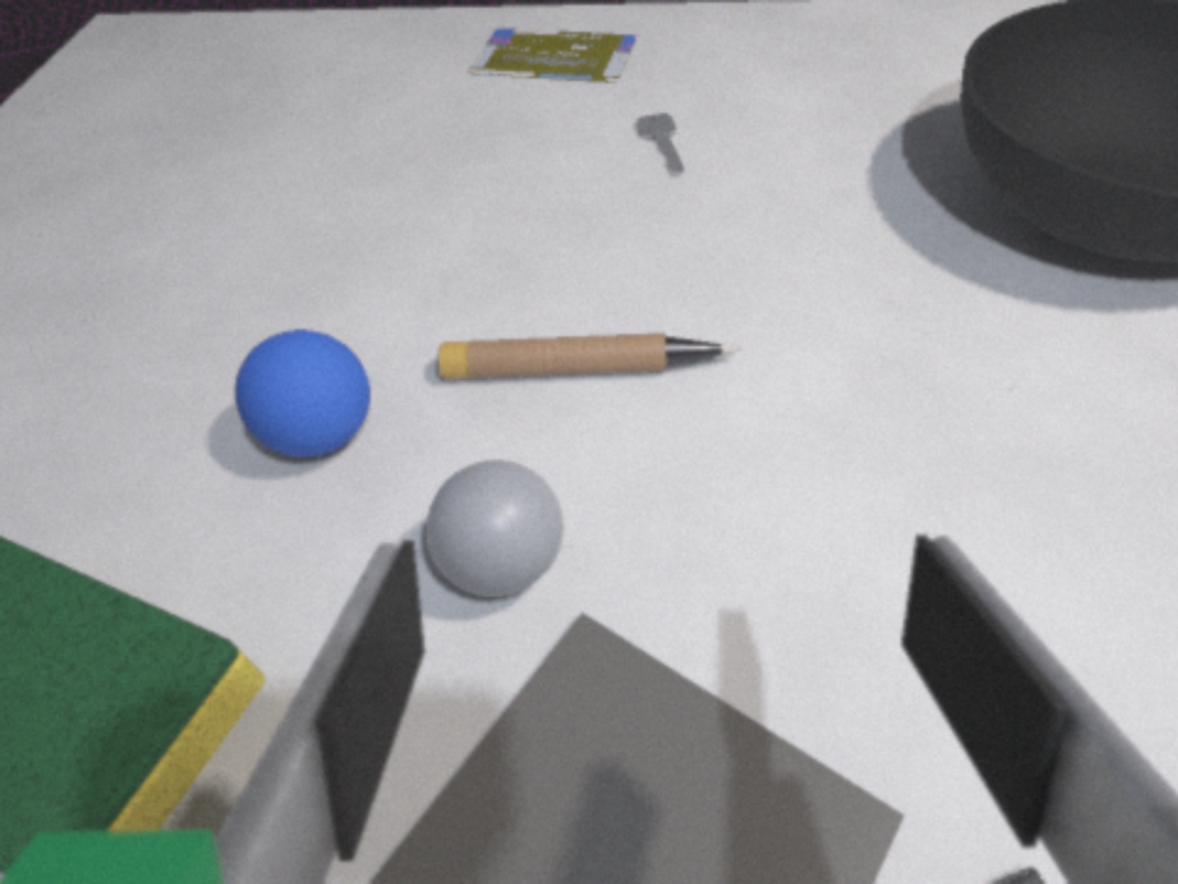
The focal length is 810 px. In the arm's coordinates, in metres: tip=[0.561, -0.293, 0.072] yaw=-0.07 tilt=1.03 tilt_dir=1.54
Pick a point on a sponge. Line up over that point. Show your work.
Sponge: at (30, 703)
Spot straight below the gripper: (667, 766)
Offset right in the image: about -0.160 m
Offset up in the image: about 0.014 m
Image right, in the arm's axes = (cos(yaw), sin(yaw)) = (cos(-0.07), sin(-0.07)) = (0.998, -0.070)
Image up, in the arm's axes = (-sin(yaw), cos(yaw)) = (0.070, 0.998)
Move = offset right * image right + offset up * image up = -0.160 * (0.998, -0.070) + 0.014 * (0.070, 0.998) = (-0.159, 0.025) m
Goal = tip + move = (0.561, -0.293) + (-0.159, 0.025) = (0.402, -0.268) m
Distance to move = sqrt((-0.159)^2 + 0.025^2) = 0.161 m
Lined up to begin with (within 0.02 m)? 0.161 >= 0.02, so no
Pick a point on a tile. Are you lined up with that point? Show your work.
Tile: at (639, 789)
Spot straight below the gripper: (667, 766)
Offset right in the image: about -0.008 m
Offset up in the image: about -0.006 m
Image right, in the arm's axes = (cos(yaw), sin(yaw)) = (cos(-0.07), sin(-0.07)) = (0.998, -0.070)
Image up, in the arm's axes = (-sin(yaw), cos(yaw)) = (0.070, 0.998)
Move = offset right * image right + offset up * image up = -0.008 * (0.998, -0.070) + (-0.006) * (0.070, 0.998) = (-0.008, -0.005) m
Goal = tip + move = (0.561, -0.293) + (-0.008, -0.005) = (0.553, -0.298) m
Distance to move = sqrt((-0.008)^2 + (-0.005)^2) = 0.009 m
Lined up (within 0.02 m)? 0.009 < 0.02, so yes
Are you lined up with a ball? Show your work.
Ball: at (494, 529)
Spot straight below the gripper: (667, 766)
Offset right in the image: about -0.043 m
Offset up in the image: about 0.053 m
Image right, in the arm's axes = (cos(yaw), sin(yaw)) = (cos(-0.07), sin(-0.07)) = (0.998, -0.070)
Image up, in the arm's axes = (-sin(yaw), cos(yaw)) = (0.070, 0.998)
Move = offset right * image right + offset up * image up = -0.043 * (0.998, -0.070) + 0.053 * (0.070, 0.998) = (-0.039, 0.056) m
Goal = tip + move = (0.561, -0.293) + (-0.039, 0.056) = (0.522, -0.237) m
Distance to move = sqrt((-0.039)^2 + 0.056^2) = 0.068 m
Lined up (within 0.02 m)? 0.068 >= 0.02, so no
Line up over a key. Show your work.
Key: at (661, 136)
Spot straight below the gripper: (667, 766)
Offset right in the image: about 0.013 m
Offset up in the image: about 0.297 m
Image right, in the arm's axes = (cos(yaw), sin(yaw)) = (cos(-0.07), sin(-0.07)) = (0.998, -0.070)
Image up, in the arm's axes = (-sin(yaw), cos(yaw)) = (0.070, 0.998)
Move = offset right * image right + offset up * image up = 0.013 * (0.998, -0.070) + 0.297 * (0.070, 0.998) = (0.034, 0.295) m
Goal = tip + move = (0.561, -0.293) + (0.034, 0.295) = (0.595, 0.002) m
Distance to move = sqrt(0.034^2 + 0.295^2) = 0.297 m
Lined up to begin with (within 0.02 m)? 0.297 >= 0.02, so no
